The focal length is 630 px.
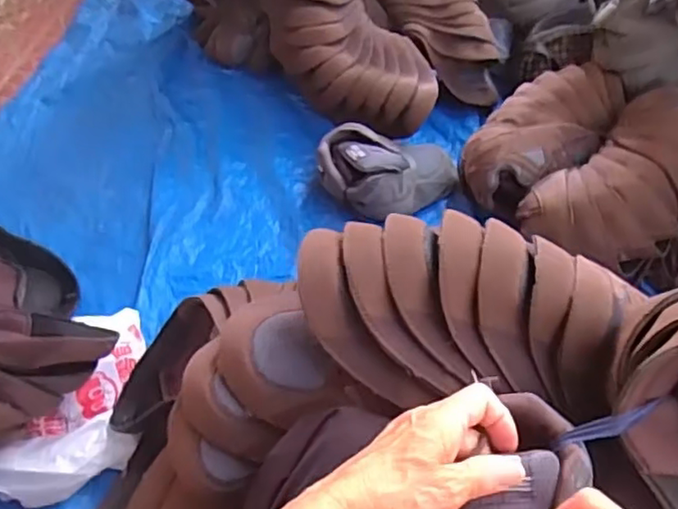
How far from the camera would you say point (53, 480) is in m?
0.79

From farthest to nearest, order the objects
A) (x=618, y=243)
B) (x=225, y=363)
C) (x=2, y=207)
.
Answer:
1. (x=2, y=207)
2. (x=618, y=243)
3. (x=225, y=363)

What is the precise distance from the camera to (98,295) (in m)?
0.99

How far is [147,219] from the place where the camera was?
1099mm

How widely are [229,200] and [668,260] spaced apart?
733mm

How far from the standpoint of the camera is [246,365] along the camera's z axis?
19.71 inches

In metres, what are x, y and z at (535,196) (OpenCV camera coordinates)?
(0.294, -0.086, 0.927)

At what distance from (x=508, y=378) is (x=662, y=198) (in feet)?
1.85

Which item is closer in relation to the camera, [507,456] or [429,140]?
[507,456]

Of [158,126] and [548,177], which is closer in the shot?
[548,177]

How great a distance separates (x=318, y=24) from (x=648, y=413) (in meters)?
0.90

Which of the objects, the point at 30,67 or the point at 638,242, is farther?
the point at 30,67

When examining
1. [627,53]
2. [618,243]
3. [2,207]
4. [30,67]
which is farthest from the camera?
[30,67]

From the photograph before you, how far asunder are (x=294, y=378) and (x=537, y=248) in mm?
215

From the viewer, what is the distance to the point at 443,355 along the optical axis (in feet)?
1.55

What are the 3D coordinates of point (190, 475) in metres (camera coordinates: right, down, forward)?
(-0.126, 0.189, 0.548)

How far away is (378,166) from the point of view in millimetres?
1012

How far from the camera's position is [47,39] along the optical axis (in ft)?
4.81

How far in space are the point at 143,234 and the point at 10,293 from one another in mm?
215

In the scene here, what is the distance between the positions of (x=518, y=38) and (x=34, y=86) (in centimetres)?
100.0

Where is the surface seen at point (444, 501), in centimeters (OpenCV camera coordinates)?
(5.4, 12.5, 31.8)

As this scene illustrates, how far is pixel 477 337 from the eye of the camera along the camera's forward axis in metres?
0.46

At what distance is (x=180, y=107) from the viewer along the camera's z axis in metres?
1.27
